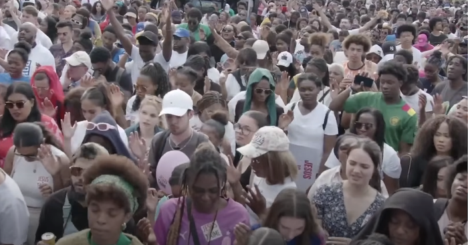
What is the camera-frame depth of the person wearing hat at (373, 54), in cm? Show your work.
Edges: (378, 45), (367, 60)
Real size across the line of sight ~ 24.8 cm
Size in the image = sqrt((378 - 367)**2 + (60 - 45)**2) = 19 px
Focal length ~ 660 px
Distance from the camera = focal length * real size / size in the image = 660 * 24.8 / 19 = 861.5 cm
